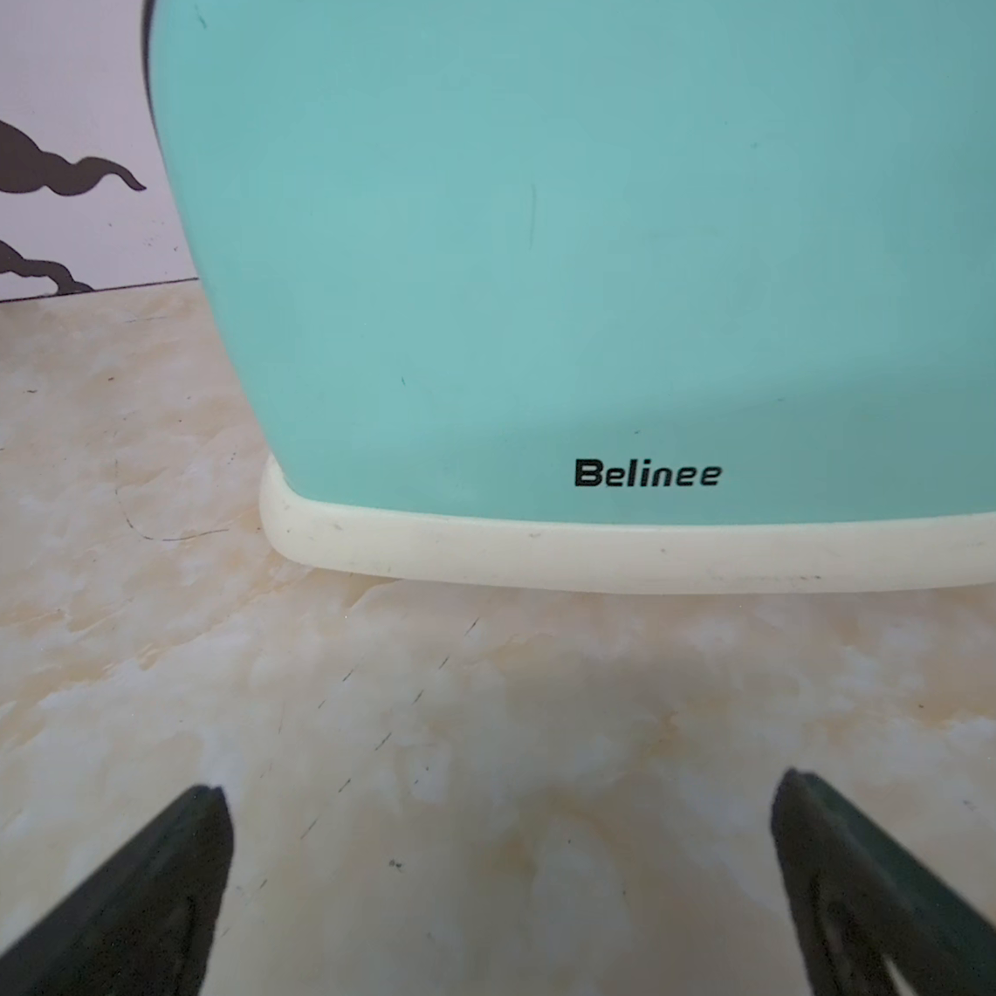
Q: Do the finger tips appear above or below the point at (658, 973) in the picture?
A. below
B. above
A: B.
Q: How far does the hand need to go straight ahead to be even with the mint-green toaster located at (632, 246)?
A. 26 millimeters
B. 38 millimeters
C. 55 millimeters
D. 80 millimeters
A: D.
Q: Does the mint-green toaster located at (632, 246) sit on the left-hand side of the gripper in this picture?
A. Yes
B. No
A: B.
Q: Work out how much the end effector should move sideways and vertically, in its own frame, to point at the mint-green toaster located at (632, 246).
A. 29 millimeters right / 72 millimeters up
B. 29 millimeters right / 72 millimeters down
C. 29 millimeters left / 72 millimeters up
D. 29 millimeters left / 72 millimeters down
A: A.
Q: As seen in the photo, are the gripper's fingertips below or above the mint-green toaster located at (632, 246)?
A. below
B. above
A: A.
